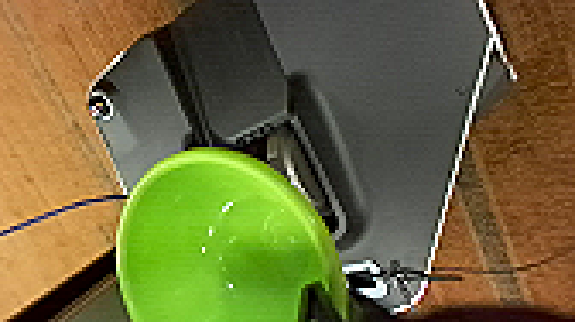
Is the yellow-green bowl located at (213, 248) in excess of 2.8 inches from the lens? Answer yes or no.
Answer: yes
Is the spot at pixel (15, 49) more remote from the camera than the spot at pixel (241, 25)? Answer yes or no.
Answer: yes
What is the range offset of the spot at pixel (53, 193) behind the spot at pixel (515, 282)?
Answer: approx. 23.1 inches
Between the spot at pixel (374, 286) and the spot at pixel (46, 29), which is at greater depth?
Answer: the spot at pixel (46, 29)
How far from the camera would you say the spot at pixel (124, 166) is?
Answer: approx. 24.1 inches
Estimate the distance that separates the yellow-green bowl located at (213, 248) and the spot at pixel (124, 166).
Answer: approx. 21.0 inches
